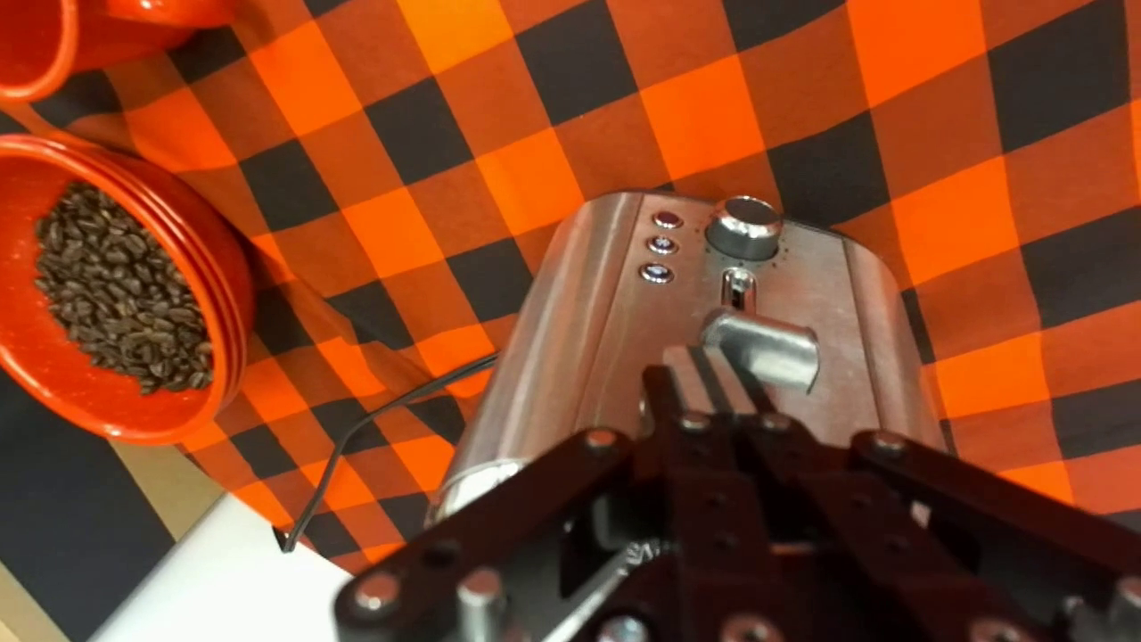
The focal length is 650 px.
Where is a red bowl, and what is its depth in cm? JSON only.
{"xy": [215, 250], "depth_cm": 30.8}
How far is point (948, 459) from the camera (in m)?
0.117
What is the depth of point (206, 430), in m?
0.451
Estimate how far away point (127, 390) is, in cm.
37.4
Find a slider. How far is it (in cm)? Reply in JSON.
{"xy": [771, 348], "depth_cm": 18.0}
